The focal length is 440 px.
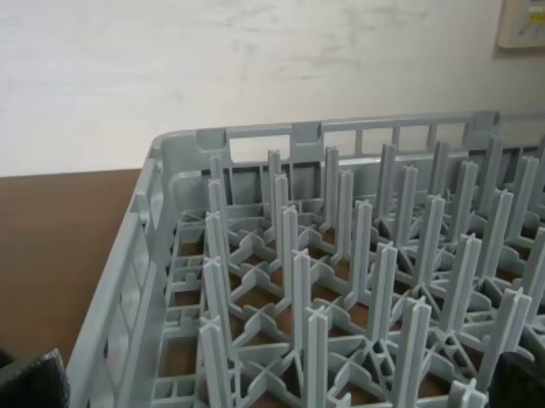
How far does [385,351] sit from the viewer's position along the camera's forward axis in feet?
0.97

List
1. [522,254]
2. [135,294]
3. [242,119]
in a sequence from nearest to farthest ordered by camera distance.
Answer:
[135,294], [522,254], [242,119]

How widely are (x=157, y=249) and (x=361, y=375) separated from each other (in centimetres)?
17.8

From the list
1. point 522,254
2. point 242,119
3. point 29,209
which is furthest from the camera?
point 242,119

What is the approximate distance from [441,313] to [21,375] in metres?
0.29

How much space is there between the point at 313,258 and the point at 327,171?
0.304ft

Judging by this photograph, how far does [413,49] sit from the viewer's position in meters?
0.57

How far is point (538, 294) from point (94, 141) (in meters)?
0.54

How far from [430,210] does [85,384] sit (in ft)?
0.89

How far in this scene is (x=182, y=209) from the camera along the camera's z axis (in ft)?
1.51

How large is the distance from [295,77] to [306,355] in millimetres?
423

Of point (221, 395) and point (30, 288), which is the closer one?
point (221, 395)

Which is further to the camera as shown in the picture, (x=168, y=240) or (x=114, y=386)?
(x=168, y=240)

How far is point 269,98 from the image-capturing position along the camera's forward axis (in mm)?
592

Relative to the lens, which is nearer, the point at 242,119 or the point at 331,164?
the point at 331,164

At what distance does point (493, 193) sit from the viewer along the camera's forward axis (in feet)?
1.49

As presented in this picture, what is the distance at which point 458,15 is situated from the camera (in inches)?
22.02

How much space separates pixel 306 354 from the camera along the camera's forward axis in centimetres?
23.7

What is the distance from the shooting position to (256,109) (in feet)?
1.96

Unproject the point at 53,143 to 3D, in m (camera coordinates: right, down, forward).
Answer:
(-0.295, -0.081, 0.601)

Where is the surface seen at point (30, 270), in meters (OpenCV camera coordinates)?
(-0.231, 0.064, 0.423)

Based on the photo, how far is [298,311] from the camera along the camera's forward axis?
0.28 m

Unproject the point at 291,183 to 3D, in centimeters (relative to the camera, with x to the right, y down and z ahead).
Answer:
(2.1, -2.2, 48.3)
